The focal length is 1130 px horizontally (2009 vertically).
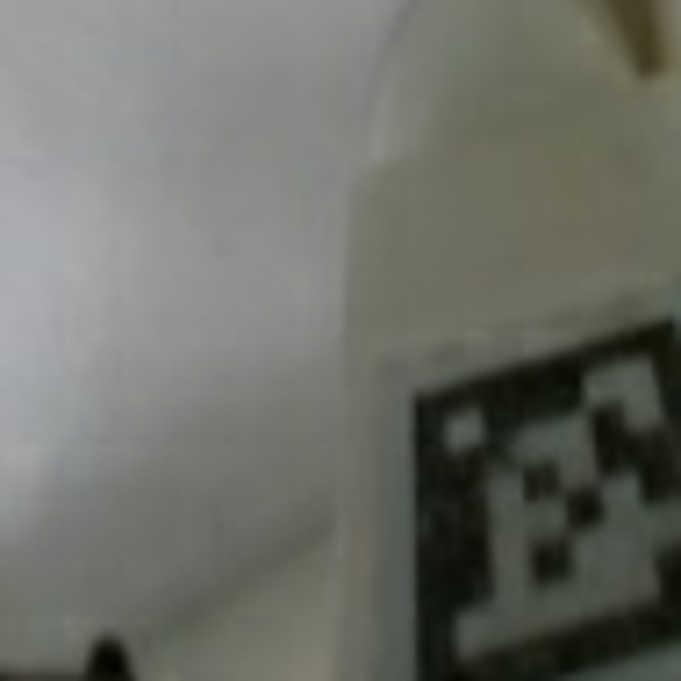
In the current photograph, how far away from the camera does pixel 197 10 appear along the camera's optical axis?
0.129 meters

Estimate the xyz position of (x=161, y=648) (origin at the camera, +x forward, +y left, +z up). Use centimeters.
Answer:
(15.1, 2.2, -2.1)

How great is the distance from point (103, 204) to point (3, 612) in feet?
0.114

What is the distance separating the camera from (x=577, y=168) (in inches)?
3.97

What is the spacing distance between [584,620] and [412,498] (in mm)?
15

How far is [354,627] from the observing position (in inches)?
3.11

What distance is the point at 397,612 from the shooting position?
0.078m

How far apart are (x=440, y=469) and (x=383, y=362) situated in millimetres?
10

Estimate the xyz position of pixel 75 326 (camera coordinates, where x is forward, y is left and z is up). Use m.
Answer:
(0.141, 0.031, 0.001)

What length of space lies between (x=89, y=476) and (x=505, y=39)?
61 mm

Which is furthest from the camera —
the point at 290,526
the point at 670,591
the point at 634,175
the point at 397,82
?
the point at 290,526

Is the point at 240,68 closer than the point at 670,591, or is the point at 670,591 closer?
the point at 670,591

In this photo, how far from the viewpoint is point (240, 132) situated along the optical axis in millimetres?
133

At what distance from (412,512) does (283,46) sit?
0.055 m

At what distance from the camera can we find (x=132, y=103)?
5.22 inches

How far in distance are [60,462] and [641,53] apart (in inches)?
2.95

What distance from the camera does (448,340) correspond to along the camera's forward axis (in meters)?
0.092

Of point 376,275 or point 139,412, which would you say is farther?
point 139,412

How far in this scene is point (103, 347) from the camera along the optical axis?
0.141 m

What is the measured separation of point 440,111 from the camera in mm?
119

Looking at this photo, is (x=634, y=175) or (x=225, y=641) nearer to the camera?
(x=634, y=175)

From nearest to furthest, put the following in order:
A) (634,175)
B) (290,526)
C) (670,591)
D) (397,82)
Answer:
1. (670,591)
2. (634,175)
3. (397,82)
4. (290,526)

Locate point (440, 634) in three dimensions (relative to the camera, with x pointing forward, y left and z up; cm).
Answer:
(7.6, -0.7, -1.1)
